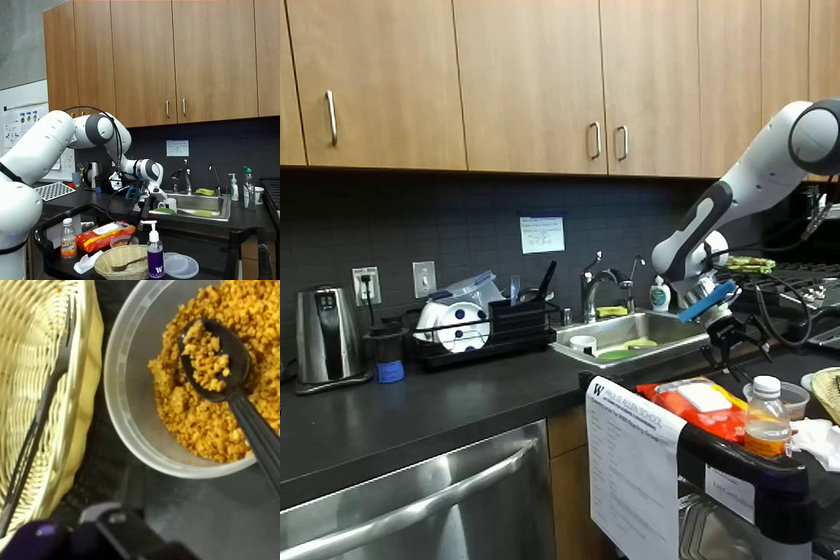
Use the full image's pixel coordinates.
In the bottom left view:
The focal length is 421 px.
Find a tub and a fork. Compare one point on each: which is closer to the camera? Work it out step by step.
Tub: pixel (132, 395), depth ~ 24.2 cm
Fork: pixel (42, 416), depth ~ 27.7 cm
Compare the depths: 24.2 < 27.7
Answer: tub
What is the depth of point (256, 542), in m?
0.218
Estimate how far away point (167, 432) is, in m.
0.248
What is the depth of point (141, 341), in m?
0.245
